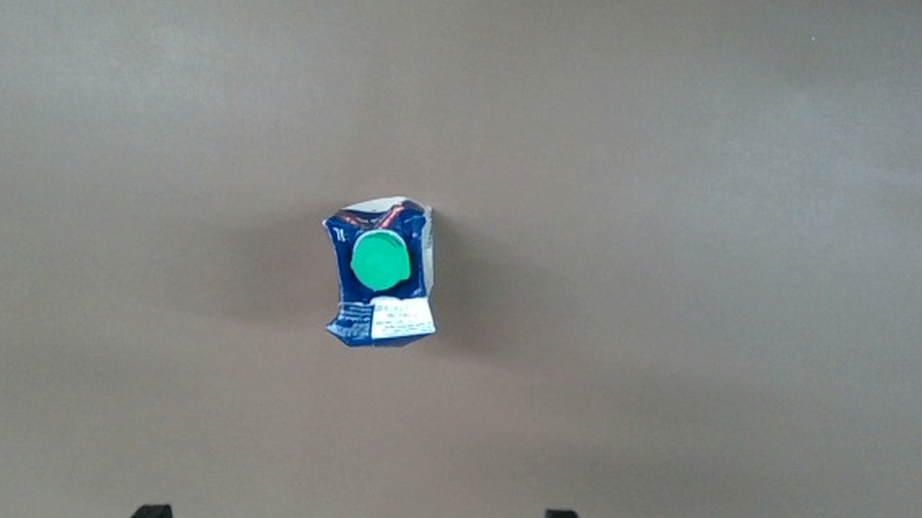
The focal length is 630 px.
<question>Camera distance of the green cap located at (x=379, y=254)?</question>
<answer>0.353 m.</answer>
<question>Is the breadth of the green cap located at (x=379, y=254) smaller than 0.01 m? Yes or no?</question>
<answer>No.</answer>
